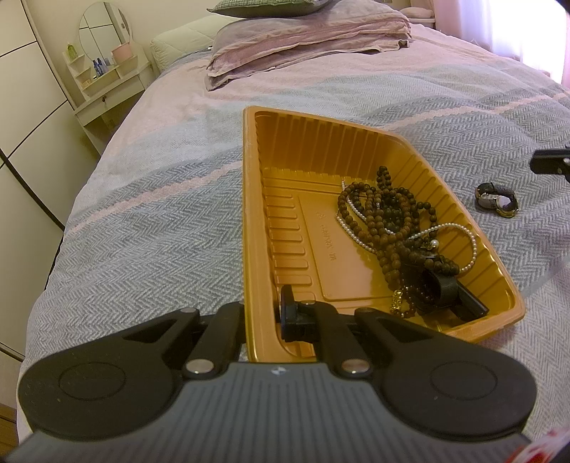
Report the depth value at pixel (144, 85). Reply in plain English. Maybe 1.348 m.
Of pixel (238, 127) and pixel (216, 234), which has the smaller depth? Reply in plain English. Pixel (216, 234) is closer.
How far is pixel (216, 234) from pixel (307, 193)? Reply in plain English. ~0.127 m
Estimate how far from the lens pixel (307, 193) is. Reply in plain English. Depth: 0.273 m.
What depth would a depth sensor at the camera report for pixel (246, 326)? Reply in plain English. About 0.099 m from the camera.
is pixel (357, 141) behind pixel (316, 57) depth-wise Nope
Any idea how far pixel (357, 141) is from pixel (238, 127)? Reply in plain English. I get 0.265 m.
